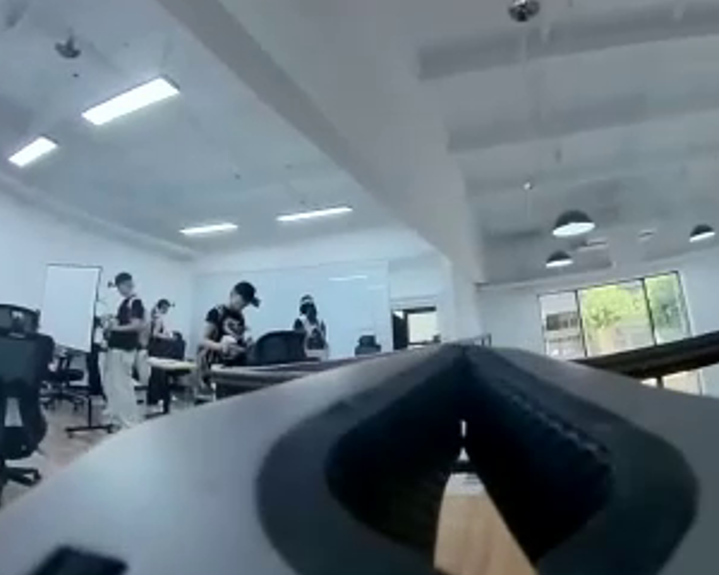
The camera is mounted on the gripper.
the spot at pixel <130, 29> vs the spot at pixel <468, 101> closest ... the spot at pixel <130, 29>
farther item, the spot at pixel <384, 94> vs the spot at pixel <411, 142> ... the spot at pixel <411, 142>
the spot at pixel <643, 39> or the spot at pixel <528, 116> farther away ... the spot at pixel <528, 116>
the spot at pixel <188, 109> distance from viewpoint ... 3.50 m
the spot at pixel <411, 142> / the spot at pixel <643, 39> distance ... 2.53 m
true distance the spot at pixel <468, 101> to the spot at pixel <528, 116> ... 0.86 m
